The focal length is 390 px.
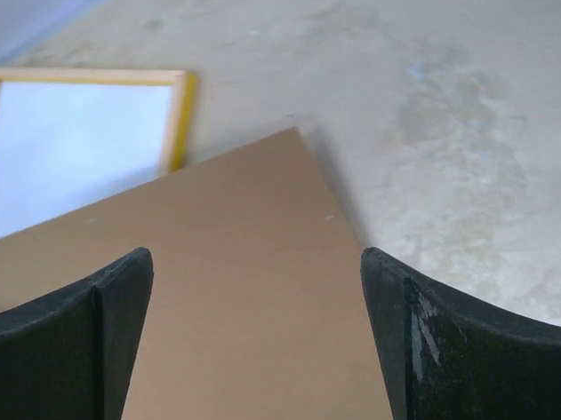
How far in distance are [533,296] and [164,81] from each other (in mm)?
411

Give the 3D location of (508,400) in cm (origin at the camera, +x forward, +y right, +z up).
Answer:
(6.5, 3.8, -3.2)

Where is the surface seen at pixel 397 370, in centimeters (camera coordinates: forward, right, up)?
(11.3, 3.4, -4.7)

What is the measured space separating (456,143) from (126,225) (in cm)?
28.3

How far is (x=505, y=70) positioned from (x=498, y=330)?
0.33 metres

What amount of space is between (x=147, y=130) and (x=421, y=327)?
0.41 meters

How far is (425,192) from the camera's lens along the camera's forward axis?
0.34 meters

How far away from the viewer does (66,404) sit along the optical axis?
0.266 ft

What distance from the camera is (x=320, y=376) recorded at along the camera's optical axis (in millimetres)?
307

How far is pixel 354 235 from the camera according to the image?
13.44 inches

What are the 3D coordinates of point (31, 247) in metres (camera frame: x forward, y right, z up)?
(0.277, -0.186, -0.028)

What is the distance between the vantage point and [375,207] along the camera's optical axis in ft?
1.16

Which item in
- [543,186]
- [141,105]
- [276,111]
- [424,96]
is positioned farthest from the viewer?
[141,105]

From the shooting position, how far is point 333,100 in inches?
14.80

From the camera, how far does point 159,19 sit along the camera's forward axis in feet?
1.48

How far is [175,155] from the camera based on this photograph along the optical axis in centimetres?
41.6

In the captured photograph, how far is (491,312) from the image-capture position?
3.41 inches

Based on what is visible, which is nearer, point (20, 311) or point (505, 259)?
point (20, 311)

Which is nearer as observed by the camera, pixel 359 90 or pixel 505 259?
pixel 505 259

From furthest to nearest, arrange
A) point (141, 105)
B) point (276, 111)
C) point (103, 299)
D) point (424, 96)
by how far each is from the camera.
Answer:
point (141, 105)
point (276, 111)
point (424, 96)
point (103, 299)

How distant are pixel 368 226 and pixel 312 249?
61 millimetres

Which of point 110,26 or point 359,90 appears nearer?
point 359,90

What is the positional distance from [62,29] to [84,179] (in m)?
0.21
